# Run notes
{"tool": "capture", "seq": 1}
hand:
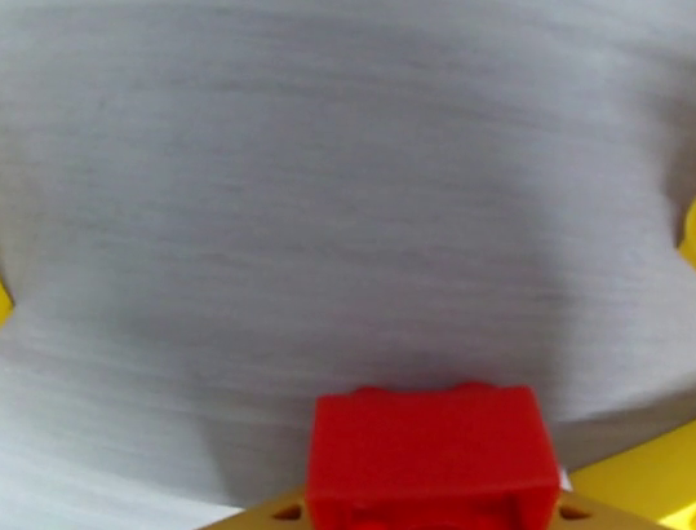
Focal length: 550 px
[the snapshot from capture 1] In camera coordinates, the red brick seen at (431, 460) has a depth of 63mm.
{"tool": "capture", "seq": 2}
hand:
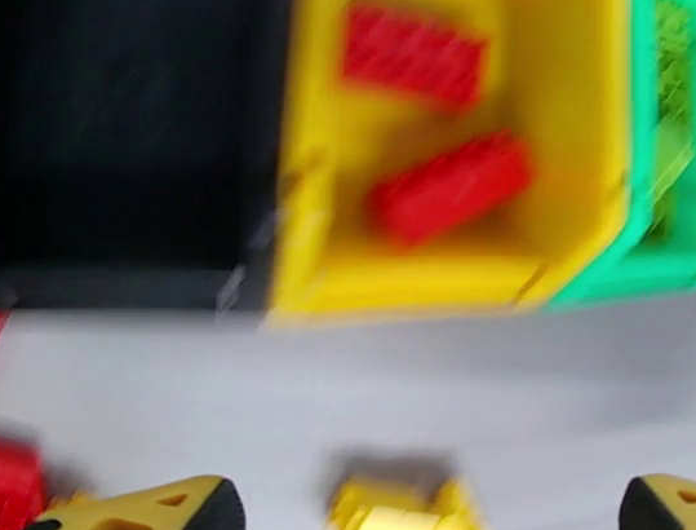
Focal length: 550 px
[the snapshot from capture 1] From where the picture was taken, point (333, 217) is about 69mm away.
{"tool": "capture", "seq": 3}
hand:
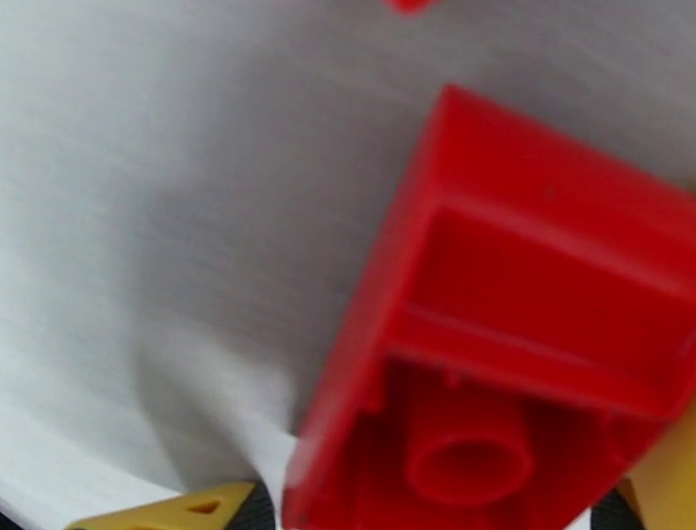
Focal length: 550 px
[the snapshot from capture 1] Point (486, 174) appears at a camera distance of 66mm.
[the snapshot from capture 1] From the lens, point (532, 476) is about 59mm away.
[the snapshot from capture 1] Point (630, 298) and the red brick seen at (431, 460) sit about 40mm from each other.
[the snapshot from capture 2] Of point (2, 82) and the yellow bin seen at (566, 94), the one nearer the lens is point (2, 82).
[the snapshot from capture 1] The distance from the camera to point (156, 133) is 64mm.
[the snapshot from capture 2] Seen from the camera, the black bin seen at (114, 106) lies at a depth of 196mm.
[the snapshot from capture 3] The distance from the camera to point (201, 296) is 69mm.
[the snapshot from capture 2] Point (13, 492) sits 190mm from the camera.
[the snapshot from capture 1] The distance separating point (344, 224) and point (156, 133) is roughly 27mm.
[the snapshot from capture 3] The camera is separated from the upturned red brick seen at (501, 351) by 41mm.
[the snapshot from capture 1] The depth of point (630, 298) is 75mm.
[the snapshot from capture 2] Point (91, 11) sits 185mm from the camera.
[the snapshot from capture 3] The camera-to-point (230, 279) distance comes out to 67mm.
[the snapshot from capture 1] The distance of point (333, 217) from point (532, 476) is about 40mm.
